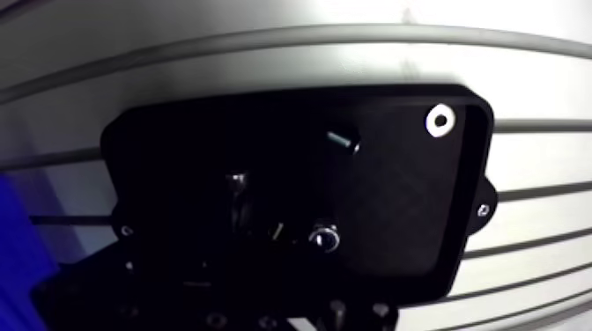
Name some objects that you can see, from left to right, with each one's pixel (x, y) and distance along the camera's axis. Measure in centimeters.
1. blue object: [25, 261]; 19.3 cm
2. silver bolt: [353, 147]; 15.8 cm
3. silver bolt: [484, 210]; 18.1 cm

